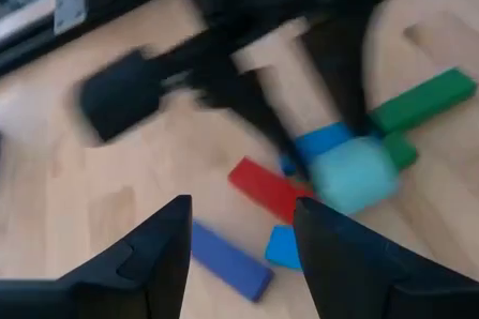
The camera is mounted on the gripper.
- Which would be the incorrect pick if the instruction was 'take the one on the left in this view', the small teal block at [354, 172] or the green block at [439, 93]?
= the green block
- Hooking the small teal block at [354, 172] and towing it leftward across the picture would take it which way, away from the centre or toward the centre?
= toward the centre
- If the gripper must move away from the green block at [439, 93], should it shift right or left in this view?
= left
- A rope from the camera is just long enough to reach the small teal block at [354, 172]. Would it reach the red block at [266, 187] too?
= no
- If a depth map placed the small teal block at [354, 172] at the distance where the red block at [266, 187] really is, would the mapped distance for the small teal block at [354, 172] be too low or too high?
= too high
